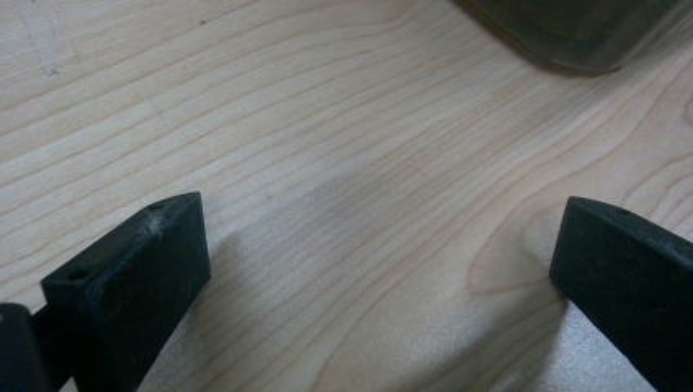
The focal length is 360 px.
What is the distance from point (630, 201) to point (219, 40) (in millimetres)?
148

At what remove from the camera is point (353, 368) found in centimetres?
8.6

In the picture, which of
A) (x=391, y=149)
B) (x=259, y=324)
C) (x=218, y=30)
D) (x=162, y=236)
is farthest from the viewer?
(x=218, y=30)

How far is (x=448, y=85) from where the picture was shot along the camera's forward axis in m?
0.12

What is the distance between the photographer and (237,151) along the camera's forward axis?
11.2cm

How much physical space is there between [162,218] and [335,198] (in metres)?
0.05

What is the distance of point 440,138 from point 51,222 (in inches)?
4.71

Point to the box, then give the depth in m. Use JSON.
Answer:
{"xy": [574, 33], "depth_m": 0.121}

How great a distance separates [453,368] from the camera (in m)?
0.09

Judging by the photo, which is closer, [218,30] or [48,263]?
[48,263]

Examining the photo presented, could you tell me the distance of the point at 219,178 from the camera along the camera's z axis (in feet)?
0.35

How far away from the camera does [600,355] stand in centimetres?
8.7

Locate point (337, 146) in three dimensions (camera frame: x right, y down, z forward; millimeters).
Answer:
(-2, -16, 113)

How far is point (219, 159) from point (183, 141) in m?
0.01

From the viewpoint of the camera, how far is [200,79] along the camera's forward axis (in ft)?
0.41

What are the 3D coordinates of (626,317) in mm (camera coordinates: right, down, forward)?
(53, 23, 66)

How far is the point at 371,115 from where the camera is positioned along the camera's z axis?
0.387 feet

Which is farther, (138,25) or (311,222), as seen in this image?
(138,25)
